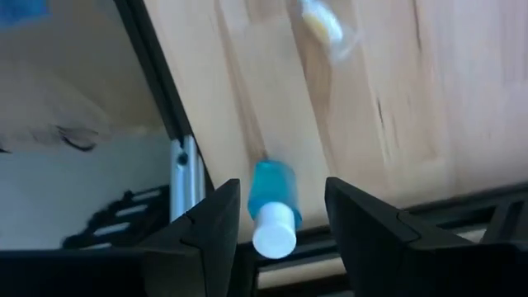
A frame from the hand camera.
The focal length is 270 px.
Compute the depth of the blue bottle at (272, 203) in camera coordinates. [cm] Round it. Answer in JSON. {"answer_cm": 17}
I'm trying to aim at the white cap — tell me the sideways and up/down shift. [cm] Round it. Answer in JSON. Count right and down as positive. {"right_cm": 0, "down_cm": 4}
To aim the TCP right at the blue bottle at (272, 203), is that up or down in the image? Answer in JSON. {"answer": "down"}
